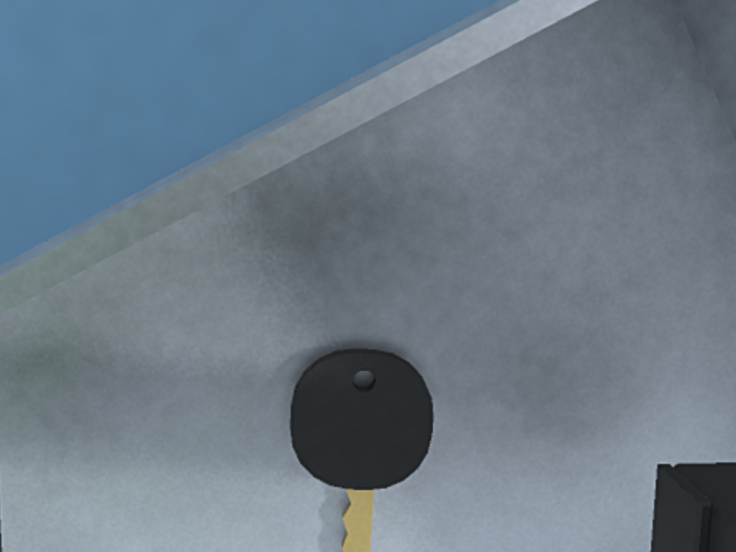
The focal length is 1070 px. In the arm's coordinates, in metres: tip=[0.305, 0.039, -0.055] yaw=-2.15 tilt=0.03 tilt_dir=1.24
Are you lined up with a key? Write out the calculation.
Key: at (361, 446)
Going straight down, the gripper lands at: (321, 454)
Gap right in the picture ≈ 0.008 m
Gap up in the picture ≈ 0.001 m
Picture right, in the arm's axes = (cos(yaw), sin(yaw)) = (cos(-2.15), sin(-2.15)) = (-0.547, -0.837)
Picture up, in the arm's axes = (-sin(yaw), cos(yaw)) = (0.837, -0.547)
Move = gap right · picture right + gap up · picture up = 0.008 · (-0.547, -0.837) + 0.001 · (0.837, -0.547) = (-0.004, -0.007) m
New position = tip + move = (0.305, 0.039) + (-0.004, -0.007) = (0.301, 0.032) m
Distance to move = √((-0.004)² + (-0.007)²) = 0.008 m
Lined up (within 0.02 m)? 0.008 < 0.02, so yes
